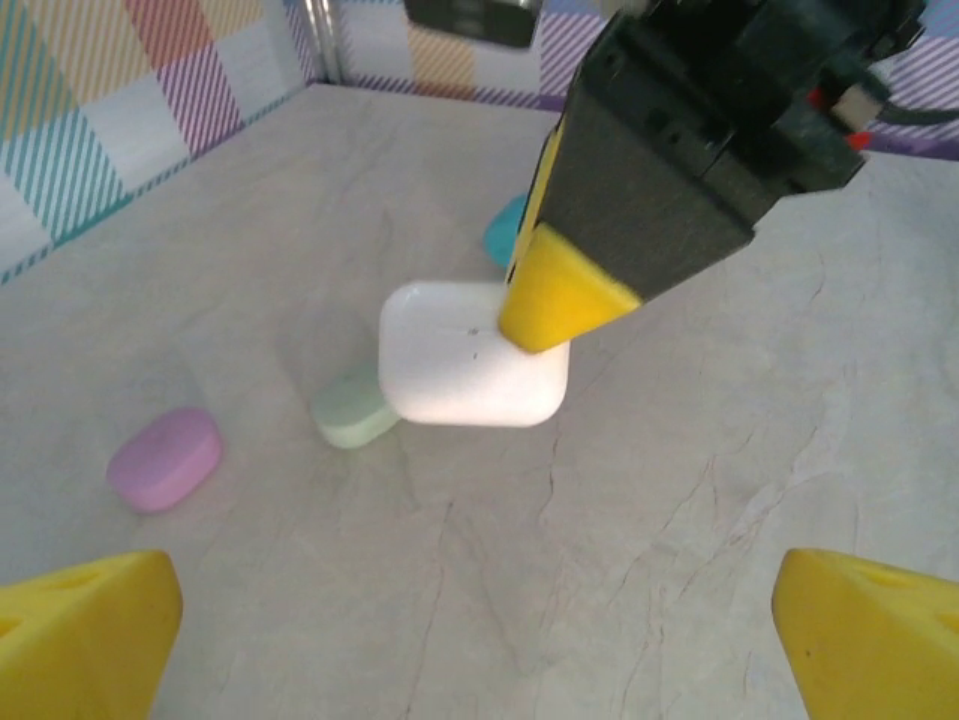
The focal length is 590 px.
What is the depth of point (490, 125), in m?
0.623
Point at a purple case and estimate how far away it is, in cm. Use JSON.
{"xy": [167, 458], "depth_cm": 30.4}
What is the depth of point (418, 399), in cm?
18.0
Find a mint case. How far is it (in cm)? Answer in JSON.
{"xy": [355, 410], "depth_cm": 32.0}
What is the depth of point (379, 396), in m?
0.325
